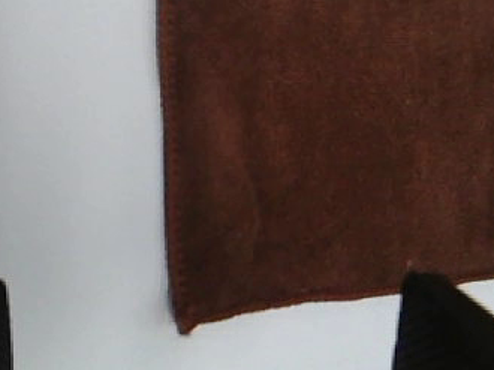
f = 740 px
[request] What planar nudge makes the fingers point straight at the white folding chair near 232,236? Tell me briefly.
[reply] I can't find the white folding chair in this picture.
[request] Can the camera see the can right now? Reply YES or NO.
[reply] NO
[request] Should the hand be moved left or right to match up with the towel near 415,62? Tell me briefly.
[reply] Hmm, right.
